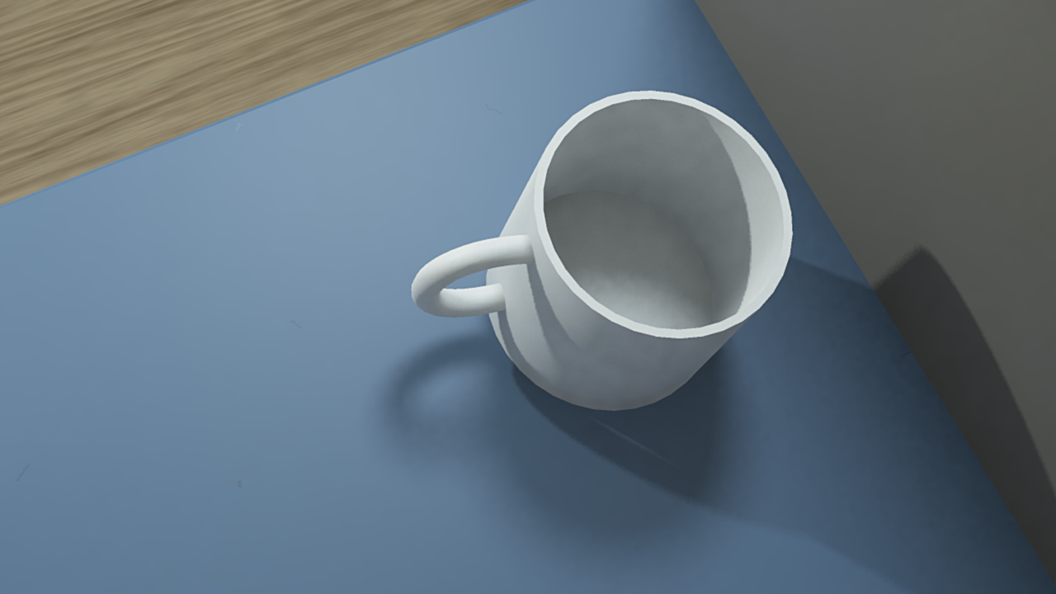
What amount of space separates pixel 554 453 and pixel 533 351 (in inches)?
1.57

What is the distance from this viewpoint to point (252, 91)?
1427mm

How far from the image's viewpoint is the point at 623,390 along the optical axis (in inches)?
23.97

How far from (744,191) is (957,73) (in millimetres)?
84

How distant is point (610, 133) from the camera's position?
0.609 metres

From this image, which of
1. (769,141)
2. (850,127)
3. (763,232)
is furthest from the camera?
(769,141)

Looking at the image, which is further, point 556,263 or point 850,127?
point 850,127

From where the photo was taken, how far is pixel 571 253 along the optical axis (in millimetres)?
646

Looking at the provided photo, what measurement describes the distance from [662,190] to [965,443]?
15.2 cm

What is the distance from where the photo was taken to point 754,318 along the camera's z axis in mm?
658

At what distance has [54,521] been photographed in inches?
22.56

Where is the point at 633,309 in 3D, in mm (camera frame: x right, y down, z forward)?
(40, 5, 643)

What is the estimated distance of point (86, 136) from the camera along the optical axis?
54.34 inches

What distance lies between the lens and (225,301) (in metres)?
0.613

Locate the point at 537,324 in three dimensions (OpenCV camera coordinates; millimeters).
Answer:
(3, 10, 593)

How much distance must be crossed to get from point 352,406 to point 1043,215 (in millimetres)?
246

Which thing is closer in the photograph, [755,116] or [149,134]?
[755,116]
